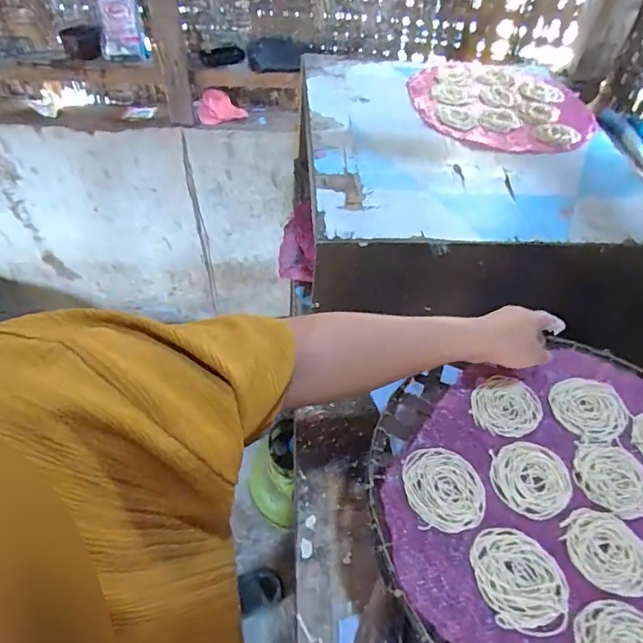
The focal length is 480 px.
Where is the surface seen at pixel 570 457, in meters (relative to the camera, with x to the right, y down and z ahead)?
(0.246, 0.135, 0.491)

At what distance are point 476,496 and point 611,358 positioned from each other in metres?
0.25

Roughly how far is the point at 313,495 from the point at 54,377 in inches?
19.64

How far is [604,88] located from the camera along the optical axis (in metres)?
1.21

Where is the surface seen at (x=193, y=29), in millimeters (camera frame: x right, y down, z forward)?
(-318, -721, 1167)

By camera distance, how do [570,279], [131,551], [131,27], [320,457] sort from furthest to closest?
[131,27], [320,457], [570,279], [131,551]

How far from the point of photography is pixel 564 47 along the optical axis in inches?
47.55

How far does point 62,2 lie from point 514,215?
44.31 inches

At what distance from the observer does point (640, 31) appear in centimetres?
109.5

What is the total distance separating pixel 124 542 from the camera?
23.8 centimetres

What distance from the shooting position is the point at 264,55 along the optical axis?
112.7 centimetres

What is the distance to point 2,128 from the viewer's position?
3.870 feet

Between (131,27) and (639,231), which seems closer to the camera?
(639,231)

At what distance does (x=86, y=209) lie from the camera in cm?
136.5

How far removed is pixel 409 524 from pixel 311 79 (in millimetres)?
820

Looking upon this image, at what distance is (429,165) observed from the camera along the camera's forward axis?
78.0 centimetres

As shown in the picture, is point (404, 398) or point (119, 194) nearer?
point (404, 398)

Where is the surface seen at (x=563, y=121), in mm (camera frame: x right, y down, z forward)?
(437, -363, 888)

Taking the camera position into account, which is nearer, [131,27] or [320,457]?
[320,457]

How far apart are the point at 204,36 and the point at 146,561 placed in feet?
4.22

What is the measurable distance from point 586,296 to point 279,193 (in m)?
0.94

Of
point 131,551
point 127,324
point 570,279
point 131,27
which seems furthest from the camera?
point 131,27

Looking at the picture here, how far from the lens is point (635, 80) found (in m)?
1.12
